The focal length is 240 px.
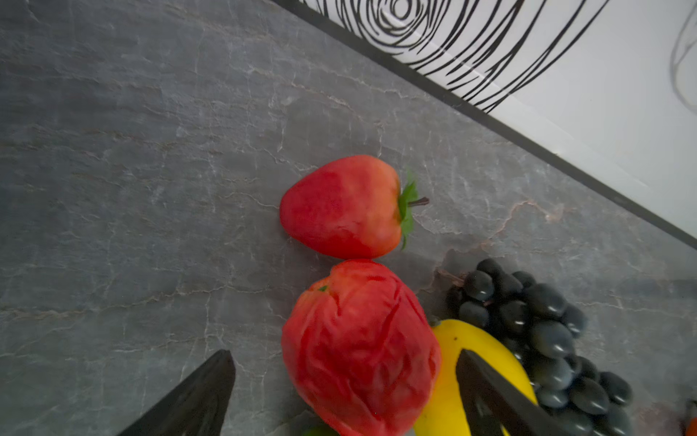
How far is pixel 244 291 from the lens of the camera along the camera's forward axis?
144 mm

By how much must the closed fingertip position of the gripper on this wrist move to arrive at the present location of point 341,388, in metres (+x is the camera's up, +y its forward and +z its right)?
(-0.010, 0.001, -0.001)

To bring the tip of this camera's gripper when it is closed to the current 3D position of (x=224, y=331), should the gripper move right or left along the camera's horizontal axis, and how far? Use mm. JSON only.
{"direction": "left", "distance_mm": 67}

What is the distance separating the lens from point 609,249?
26.9 centimetres

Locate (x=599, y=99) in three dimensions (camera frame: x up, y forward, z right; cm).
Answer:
(11.5, 24.3, 25.3)

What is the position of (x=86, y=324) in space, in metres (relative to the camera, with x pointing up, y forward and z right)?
(-0.046, 0.118, -0.127)

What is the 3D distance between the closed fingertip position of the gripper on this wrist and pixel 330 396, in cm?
1.5

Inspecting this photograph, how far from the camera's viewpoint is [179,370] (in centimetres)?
12.6

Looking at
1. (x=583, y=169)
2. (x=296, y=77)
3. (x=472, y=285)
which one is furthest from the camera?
(x=583, y=169)

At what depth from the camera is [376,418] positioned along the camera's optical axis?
97 mm

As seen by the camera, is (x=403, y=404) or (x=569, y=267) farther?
(x=569, y=267)

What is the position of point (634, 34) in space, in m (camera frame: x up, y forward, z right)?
(0.142, 0.198, 0.234)

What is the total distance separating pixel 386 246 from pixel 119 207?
0.487 ft

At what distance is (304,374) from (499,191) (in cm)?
22.8

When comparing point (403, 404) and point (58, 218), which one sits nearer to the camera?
point (403, 404)

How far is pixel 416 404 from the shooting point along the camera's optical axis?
0.10 m

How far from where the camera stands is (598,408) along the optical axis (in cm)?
14.4

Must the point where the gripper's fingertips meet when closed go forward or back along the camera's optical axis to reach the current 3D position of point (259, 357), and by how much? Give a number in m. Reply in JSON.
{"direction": "forward", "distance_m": 0.045}

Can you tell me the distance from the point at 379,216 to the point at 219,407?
100mm

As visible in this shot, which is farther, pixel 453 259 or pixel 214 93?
pixel 453 259

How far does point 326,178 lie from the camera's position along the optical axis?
0.14m

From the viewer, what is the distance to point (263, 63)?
7.13 inches

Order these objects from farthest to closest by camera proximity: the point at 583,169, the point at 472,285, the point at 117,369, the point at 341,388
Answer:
the point at 583,169
the point at 472,285
the point at 117,369
the point at 341,388

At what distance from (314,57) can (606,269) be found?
0.35 m

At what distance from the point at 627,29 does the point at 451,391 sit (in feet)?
0.96

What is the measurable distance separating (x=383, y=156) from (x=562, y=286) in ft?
0.69

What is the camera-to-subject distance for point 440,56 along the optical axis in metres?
0.25
